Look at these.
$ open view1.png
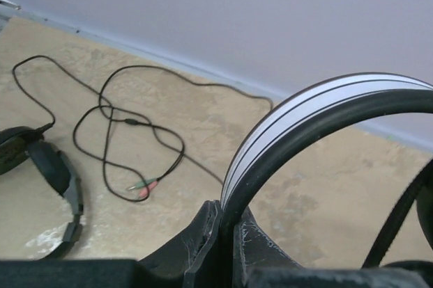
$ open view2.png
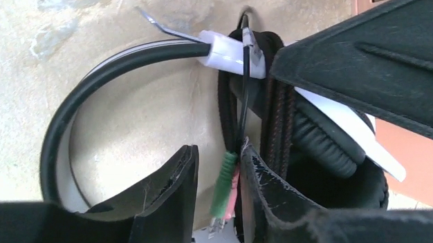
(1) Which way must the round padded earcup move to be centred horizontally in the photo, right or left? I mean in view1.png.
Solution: right
